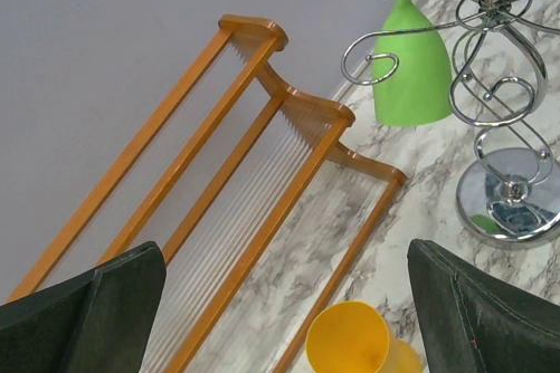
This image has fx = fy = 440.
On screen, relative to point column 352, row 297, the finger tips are higher.
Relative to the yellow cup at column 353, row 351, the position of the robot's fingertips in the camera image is higher.
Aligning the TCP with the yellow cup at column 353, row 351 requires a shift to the right.
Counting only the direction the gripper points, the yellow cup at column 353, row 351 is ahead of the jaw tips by 3.9 in.
